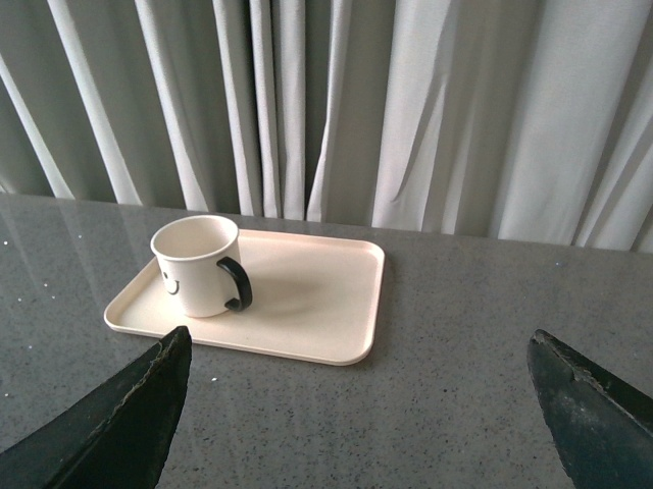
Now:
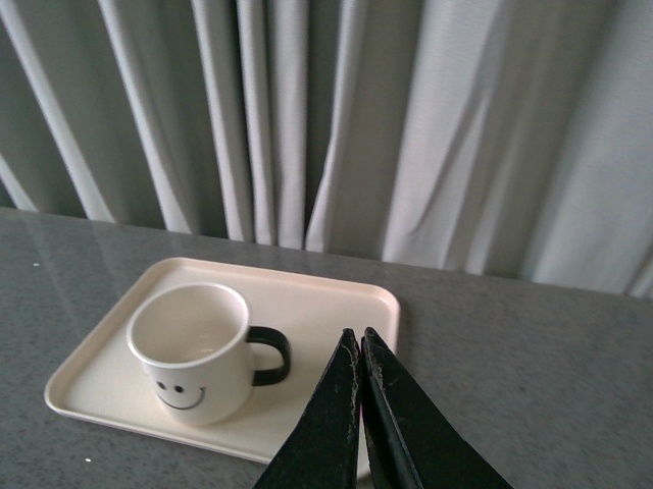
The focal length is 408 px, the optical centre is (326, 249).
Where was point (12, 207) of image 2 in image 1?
[52, 196]
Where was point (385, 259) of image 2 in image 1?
[373, 225]
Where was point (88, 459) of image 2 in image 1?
hidden
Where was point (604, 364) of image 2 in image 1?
[550, 292]
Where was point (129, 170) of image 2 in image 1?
[155, 159]
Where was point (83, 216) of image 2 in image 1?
[115, 201]
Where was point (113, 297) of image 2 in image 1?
[148, 258]
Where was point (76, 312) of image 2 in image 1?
[118, 268]
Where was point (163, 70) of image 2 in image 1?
[189, 72]
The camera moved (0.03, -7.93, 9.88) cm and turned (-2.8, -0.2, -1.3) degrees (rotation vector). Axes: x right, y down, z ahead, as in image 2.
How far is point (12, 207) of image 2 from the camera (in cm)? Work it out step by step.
Match in image 1: (52, 196)
Lens distortion: small
With the camera's turn undone = (52, 196) rotated by (2.8, 0.2, 1.3) degrees = (53, 169)
Disparity in x = 53 − 12 = 41 px
Pixels from centre = 53 − 326 = -273 px
Depth = (focal length × move right − pixels from centre × move ahead) / disparity = (408 × 0.03 − (-273) × 9.88) / 41 = (12.24 − (-2697.24)) / 41 = 2709.48 / 41 = 66.1 cm
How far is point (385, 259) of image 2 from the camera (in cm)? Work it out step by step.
Match in image 1: (373, 225)
Lens distortion: small
With the camera's turn undone = (373, 225) rotated by (2.8, 0.2, 1.3) degrees = (375, 206)
Disparity in y = 206 − 259 = -53 px
Pixels from centre = 206 − 249 = -43 px
Depth = (focal length × move down − pixels from centre × move ahead) / disparity = (408 × (-7.93) − (-43) × 9.88) / (-53) = (-3235.44 − (-424.84)) / (-53) = -2810.6 / (-53) = 53.0 cm
